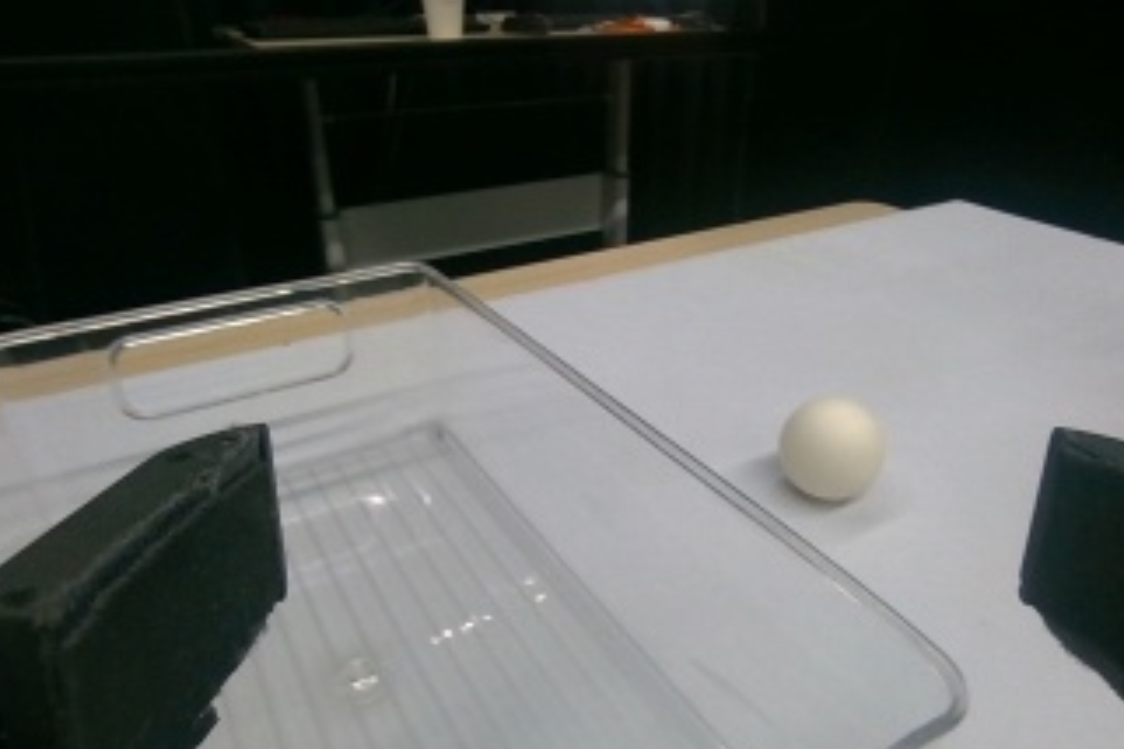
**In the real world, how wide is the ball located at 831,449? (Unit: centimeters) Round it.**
4 cm

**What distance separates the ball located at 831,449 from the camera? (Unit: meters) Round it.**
0.28 m

